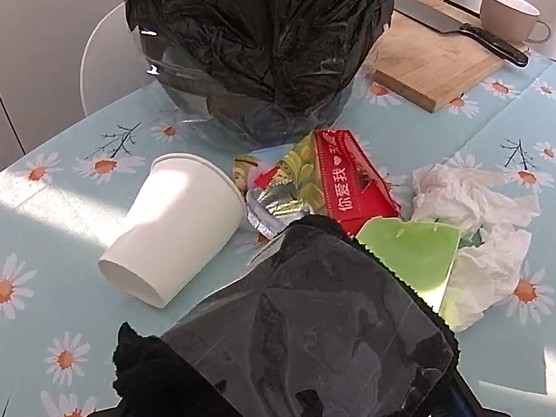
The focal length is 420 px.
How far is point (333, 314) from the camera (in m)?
0.094
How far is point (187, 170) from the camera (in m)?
0.266
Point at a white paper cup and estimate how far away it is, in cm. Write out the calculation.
Location: (187, 210)
Opposite edges: (131, 207), (216, 253)
Size in the image = √((216 − 131)² + (253 − 207)²) = 97 px
Actual size ≈ 6.5 cm
Depth = focal length × actual size ÷ size in the image = 420 × 6.5 ÷ 97 = 28.1 cm
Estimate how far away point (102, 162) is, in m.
0.354
